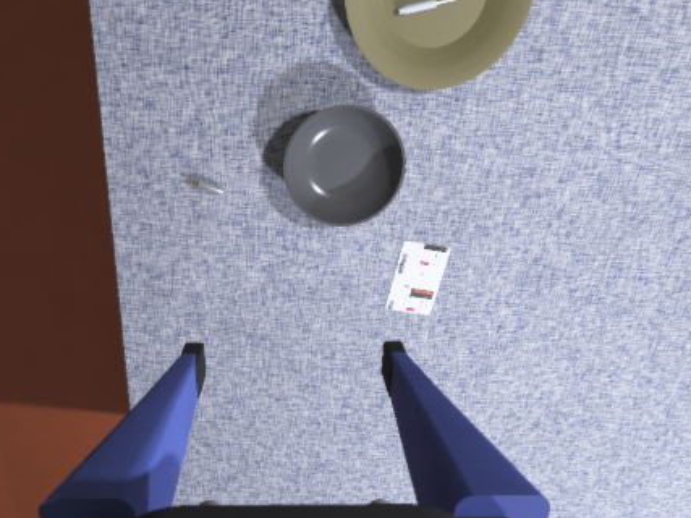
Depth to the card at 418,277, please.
~54.4cm
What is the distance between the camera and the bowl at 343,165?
~47.9cm
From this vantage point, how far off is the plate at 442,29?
~44.2cm
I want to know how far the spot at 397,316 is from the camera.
~56.2cm
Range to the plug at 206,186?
~46.3cm
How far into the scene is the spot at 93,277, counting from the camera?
~117.8cm
